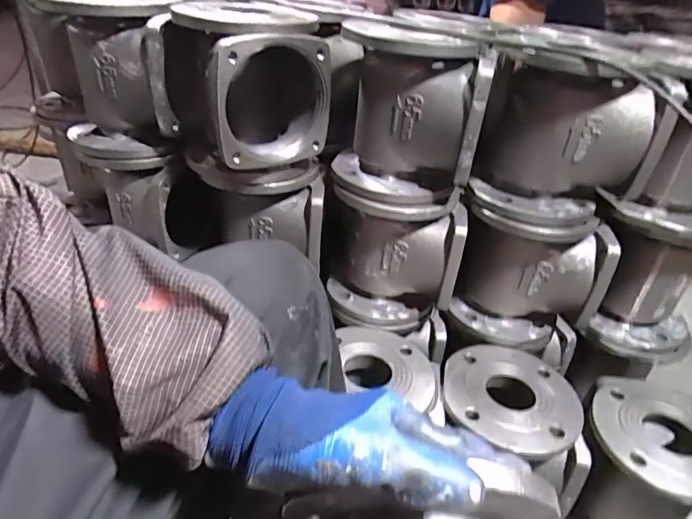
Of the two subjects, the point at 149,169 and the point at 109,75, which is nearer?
the point at 109,75

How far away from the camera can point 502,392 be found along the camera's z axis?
0.65 m

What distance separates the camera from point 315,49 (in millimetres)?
555

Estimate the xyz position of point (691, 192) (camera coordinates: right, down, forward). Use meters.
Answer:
(0.439, -0.086, 0.612)

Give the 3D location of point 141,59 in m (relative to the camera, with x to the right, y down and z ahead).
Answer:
(-0.255, -0.250, 0.602)

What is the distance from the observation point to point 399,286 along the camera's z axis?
28.40 inches

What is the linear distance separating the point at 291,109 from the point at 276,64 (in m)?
0.07

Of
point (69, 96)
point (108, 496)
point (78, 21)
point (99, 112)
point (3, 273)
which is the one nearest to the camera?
point (3, 273)

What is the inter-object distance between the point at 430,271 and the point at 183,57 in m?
0.49

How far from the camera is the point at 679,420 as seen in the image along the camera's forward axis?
0.61 m

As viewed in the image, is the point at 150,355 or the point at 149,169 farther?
the point at 149,169

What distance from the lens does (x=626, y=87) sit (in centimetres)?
53.9

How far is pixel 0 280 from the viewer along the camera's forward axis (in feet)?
0.85

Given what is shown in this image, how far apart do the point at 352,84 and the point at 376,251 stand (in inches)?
10.10

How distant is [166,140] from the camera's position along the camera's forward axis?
664mm

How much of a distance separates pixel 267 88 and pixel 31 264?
43.5 cm

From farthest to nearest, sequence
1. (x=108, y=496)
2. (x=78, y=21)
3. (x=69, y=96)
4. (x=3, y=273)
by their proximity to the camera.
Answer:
(x=69, y=96)
(x=78, y=21)
(x=108, y=496)
(x=3, y=273)

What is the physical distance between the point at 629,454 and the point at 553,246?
10.38 inches

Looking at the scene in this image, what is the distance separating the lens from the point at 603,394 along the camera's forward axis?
2.077 ft

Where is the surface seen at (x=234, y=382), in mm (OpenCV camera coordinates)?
(-59, 65, 255)

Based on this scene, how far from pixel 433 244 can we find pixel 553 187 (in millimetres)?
170

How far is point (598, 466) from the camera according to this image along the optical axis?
1.972 feet
